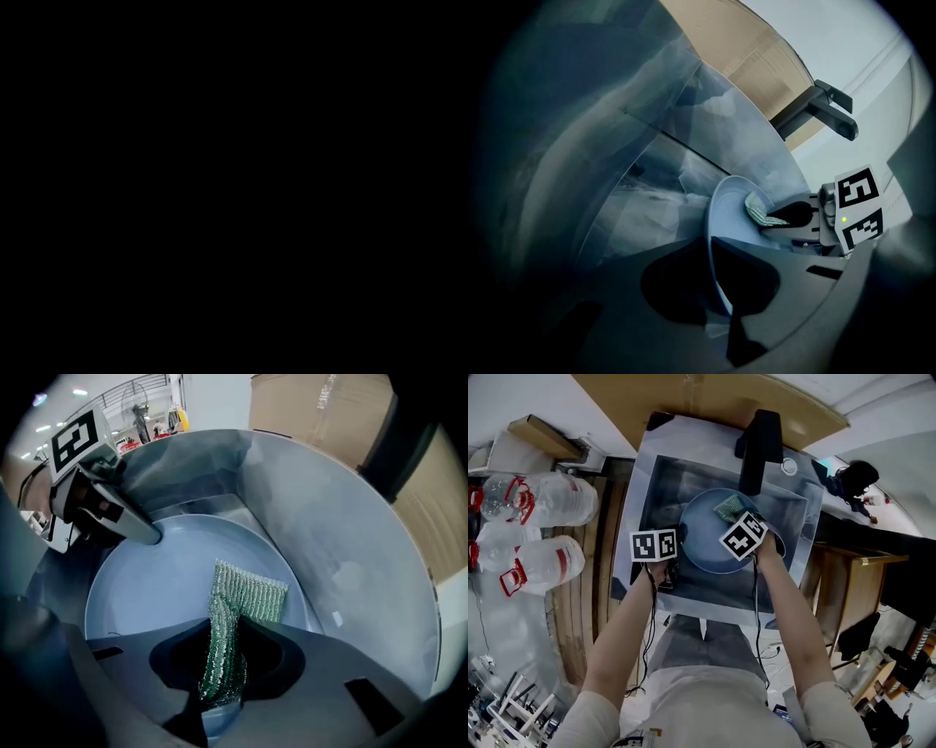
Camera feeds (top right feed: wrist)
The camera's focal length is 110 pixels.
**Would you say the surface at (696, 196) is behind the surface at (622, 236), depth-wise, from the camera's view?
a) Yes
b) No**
a

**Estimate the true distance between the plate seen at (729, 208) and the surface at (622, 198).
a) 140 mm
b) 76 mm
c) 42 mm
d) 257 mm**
a

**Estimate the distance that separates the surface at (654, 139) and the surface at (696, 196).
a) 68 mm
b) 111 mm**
b

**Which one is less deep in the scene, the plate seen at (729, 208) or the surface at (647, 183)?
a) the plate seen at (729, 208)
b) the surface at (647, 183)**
b

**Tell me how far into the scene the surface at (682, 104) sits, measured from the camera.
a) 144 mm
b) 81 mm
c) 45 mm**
a

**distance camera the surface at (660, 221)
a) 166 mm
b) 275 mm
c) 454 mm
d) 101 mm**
d

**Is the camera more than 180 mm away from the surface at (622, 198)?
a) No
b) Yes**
a

